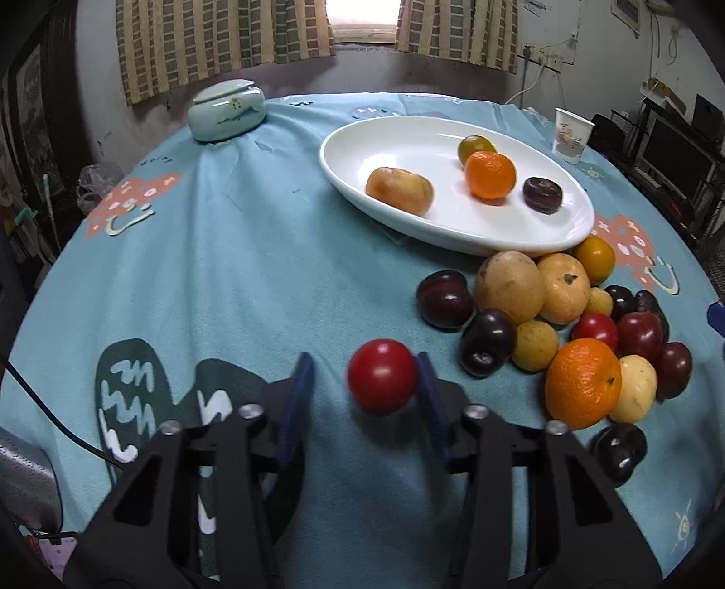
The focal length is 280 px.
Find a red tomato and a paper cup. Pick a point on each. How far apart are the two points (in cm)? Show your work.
Red tomato: at (381, 371), depth: about 10.0 cm
Paper cup: at (572, 129), depth: about 29.4 cm
Gap across the image: about 43.1 cm
Depth gap = 29.4 - 10.0 = 19.4 cm
Straight-line distance = sqrt(gap across the image^2 + depth gap^2) = sqrt(43.1^2 + 19.4^2) = 47.3 cm
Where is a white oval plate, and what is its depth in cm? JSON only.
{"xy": [421, 146], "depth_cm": 28.8}
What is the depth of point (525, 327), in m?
0.12
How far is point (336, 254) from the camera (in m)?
0.18
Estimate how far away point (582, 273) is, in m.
0.13
